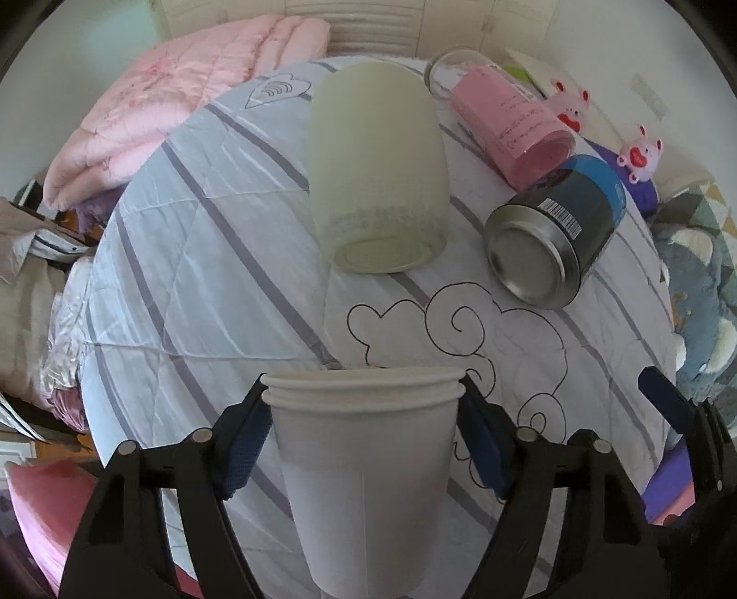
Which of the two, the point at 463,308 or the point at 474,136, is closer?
the point at 463,308

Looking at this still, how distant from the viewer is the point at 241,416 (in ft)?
0.27

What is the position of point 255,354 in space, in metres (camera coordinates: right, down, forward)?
(-0.057, 0.028, 0.134)

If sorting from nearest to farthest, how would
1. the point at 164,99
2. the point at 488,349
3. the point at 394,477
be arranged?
the point at 394,477
the point at 488,349
the point at 164,99

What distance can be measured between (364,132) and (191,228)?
0.412ft

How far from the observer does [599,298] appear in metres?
0.16

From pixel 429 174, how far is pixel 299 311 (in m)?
0.09

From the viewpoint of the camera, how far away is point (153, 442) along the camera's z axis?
0.11 metres

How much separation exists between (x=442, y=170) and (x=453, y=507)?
0.554 ft

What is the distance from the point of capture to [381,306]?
5.83 inches

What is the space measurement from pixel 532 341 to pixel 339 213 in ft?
0.42

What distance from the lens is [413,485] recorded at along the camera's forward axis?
0.238 feet

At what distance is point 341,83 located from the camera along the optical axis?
11.7cm

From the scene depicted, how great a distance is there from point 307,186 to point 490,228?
0.12m

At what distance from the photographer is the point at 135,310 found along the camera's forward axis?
0.14 m

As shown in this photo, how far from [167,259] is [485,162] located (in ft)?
0.78

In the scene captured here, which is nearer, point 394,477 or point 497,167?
point 394,477

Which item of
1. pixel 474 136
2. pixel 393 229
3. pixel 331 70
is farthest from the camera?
pixel 331 70

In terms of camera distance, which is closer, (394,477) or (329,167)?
(394,477)

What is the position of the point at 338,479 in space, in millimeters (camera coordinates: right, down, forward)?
(-8, 52, 70)

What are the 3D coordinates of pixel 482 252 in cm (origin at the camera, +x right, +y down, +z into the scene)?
(7.0, -2.9, 16.4)

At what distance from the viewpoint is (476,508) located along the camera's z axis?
0.372 feet

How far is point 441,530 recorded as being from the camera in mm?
109
